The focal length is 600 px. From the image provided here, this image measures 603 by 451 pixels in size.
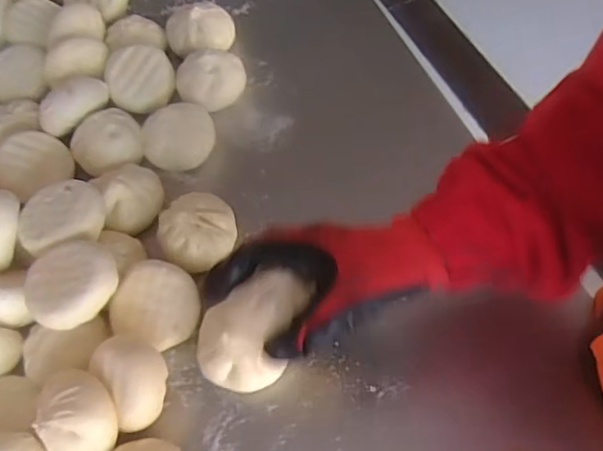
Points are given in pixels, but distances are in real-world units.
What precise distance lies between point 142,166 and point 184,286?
171 millimetres

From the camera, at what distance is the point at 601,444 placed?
18.17 inches

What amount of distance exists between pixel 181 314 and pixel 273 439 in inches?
5.02

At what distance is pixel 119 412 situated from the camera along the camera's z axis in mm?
458

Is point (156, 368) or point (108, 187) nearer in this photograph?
point (156, 368)

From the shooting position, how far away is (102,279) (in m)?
0.47

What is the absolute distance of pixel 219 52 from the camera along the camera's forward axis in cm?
63.5

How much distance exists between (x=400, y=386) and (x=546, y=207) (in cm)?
20.5

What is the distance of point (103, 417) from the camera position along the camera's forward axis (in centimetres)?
44.5

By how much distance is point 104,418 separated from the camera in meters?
0.45

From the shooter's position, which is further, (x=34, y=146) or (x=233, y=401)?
(x=34, y=146)

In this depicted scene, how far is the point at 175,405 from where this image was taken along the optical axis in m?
0.50

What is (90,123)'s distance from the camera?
1.972ft

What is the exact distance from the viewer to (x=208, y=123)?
627mm

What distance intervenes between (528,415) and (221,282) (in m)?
0.26

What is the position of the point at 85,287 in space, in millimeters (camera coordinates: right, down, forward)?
(-169, 49, 466)

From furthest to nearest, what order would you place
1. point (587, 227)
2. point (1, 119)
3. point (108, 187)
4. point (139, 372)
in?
point (1, 119)
point (108, 187)
point (139, 372)
point (587, 227)

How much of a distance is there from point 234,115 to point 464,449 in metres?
0.40

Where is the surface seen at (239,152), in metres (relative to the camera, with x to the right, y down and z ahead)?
(-0.065, -0.077, 0.630)

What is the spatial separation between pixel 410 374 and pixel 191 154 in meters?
0.30

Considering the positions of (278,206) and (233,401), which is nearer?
(233,401)

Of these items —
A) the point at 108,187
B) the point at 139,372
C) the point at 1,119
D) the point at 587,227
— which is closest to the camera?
the point at 587,227

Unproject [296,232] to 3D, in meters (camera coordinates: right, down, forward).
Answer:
(-0.004, 0.004, 0.405)
